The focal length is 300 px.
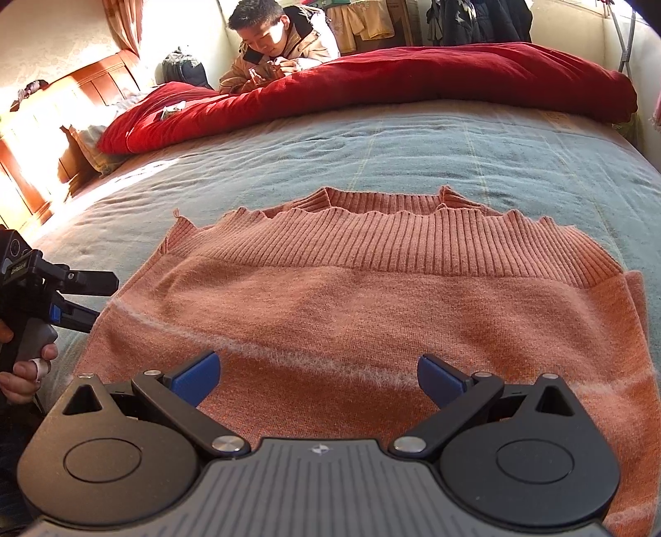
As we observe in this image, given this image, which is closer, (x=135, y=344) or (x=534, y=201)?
(x=135, y=344)

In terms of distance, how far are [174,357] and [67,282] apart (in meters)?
0.102

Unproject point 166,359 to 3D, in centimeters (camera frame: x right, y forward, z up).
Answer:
(-11.7, 21.3, -5.8)

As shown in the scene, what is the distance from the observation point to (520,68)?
0.454m

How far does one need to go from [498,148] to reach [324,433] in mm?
438

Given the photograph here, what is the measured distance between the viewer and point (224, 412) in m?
0.178

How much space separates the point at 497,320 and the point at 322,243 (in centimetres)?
14.8

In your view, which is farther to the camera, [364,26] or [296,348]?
[364,26]

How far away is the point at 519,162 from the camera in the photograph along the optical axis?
336 mm

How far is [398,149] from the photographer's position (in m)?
0.411

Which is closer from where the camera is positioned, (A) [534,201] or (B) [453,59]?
(A) [534,201]

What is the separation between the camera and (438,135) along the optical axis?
421 millimetres

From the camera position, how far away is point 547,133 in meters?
0.389

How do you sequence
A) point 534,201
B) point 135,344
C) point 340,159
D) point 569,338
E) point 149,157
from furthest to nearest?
point 149,157
point 340,159
point 534,201
point 135,344
point 569,338

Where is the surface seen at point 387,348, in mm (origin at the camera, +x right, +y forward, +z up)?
(40, 172, -37)

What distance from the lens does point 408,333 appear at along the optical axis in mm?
176

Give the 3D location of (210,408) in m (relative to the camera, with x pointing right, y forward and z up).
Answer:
(-0.070, 0.181, -0.081)

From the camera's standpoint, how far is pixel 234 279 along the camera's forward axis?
25.9 centimetres

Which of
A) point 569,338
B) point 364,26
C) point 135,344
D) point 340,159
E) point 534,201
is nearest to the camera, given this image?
point 569,338

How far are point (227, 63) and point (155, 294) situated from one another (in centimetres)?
246.2

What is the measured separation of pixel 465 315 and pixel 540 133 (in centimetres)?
46.8

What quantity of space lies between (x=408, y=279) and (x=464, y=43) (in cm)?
136.5

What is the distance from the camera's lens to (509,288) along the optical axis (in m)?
0.178
